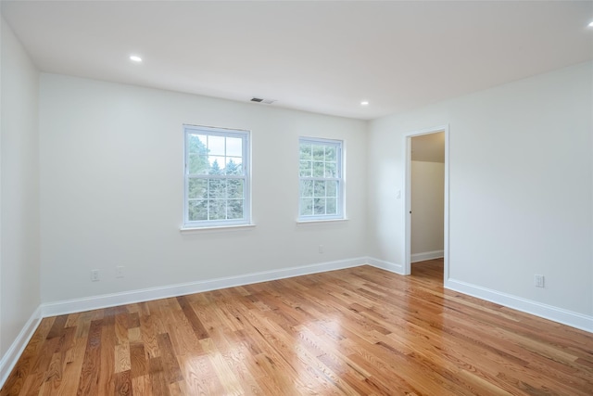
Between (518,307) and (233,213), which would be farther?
(233,213)

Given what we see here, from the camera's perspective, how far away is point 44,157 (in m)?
3.03

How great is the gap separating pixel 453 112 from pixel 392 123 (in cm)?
103

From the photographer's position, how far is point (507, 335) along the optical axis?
267cm

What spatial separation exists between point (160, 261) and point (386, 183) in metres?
3.50

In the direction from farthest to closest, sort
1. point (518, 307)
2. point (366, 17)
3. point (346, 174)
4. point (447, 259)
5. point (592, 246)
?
point (346, 174) → point (447, 259) → point (518, 307) → point (592, 246) → point (366, 17)

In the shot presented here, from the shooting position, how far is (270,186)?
4.30 metres

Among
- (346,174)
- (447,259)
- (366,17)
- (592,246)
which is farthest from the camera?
(346,174)

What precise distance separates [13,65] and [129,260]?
2.07 meters

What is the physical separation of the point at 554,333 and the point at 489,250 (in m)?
1.02

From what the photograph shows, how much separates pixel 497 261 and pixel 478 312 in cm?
69

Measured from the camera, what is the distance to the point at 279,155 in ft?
14.4

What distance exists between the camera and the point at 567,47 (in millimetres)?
2492

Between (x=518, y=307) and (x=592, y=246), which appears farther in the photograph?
(x=518, y=307)

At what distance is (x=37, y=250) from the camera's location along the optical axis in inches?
116

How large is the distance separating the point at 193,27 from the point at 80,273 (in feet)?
9.01

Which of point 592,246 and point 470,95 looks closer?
point 592,246

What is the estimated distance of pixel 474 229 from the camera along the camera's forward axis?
3676mm

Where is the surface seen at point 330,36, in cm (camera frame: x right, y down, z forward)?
(26, -125, 232)

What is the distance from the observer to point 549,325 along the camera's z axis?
2.85 metres

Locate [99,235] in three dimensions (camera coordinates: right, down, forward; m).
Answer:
(-2.15, 0.40, 3.26)

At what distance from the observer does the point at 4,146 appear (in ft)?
6.94

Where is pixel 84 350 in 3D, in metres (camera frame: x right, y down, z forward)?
(-1.72, 1.23, 2.43)
